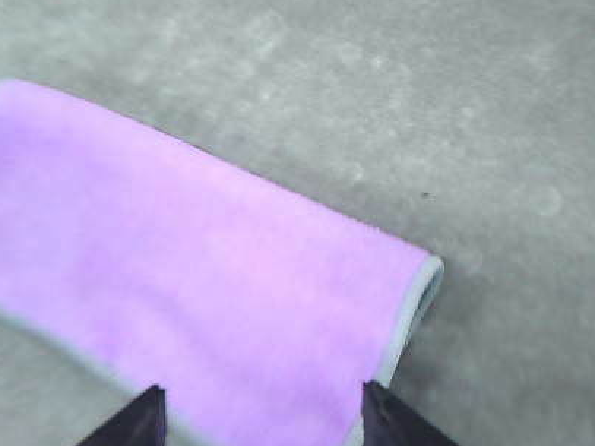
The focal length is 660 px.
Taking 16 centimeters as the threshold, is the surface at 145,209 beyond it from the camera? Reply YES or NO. YES
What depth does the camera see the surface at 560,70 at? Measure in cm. 31.7 centimeters
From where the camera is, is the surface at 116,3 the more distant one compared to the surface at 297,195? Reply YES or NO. YES
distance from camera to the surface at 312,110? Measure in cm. 33.1 centimeters
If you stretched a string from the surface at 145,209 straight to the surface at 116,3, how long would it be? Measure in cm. 15.5 centimeters
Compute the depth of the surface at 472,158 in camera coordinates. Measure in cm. 30.3 centimeters
